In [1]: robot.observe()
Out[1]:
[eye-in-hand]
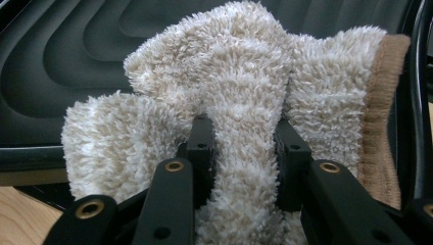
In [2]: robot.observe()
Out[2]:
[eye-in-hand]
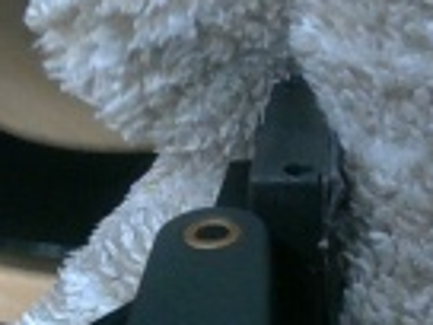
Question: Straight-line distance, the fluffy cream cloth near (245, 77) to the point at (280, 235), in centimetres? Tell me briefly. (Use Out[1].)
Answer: roughly 6.5 cm

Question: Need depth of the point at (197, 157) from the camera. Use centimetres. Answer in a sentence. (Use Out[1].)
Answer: The camera is 7.8 cm from the point at (197, 157).

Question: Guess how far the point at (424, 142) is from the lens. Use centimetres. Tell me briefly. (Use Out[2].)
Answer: Somewhere near 8.3 cm.

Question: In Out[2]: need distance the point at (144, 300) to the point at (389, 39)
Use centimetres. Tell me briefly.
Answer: About 4.4 cm apart.

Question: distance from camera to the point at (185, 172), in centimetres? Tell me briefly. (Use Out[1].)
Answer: Around 6.9 cm.

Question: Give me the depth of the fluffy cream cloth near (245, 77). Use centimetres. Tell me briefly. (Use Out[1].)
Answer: Around 9.8 cm.

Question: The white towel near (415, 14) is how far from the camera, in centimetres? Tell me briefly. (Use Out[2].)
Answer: Around 8.2 cm.

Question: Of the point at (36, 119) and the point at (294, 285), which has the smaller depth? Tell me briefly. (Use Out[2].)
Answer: The point at (294, 285).

